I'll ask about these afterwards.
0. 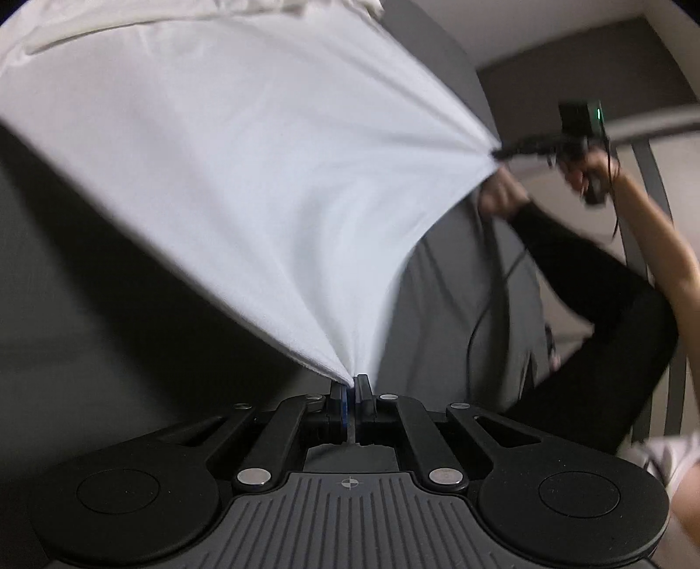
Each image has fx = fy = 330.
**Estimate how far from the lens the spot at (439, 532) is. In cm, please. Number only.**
4.5

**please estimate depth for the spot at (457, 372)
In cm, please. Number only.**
43.3

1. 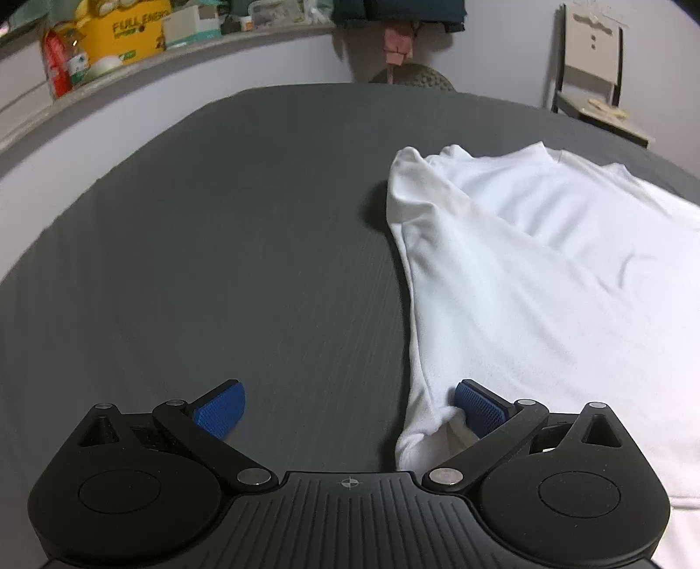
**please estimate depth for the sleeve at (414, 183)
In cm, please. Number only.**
23.9

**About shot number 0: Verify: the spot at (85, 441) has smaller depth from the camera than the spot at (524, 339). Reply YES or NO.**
YES.

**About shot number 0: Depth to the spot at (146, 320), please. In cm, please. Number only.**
17.6

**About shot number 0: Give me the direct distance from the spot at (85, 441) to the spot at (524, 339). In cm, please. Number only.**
76.7

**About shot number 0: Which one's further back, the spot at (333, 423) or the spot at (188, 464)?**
spot at (333, 423)

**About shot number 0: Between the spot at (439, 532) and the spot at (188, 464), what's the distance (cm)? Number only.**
5.3

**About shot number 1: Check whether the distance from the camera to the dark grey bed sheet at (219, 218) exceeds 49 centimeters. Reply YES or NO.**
NO.

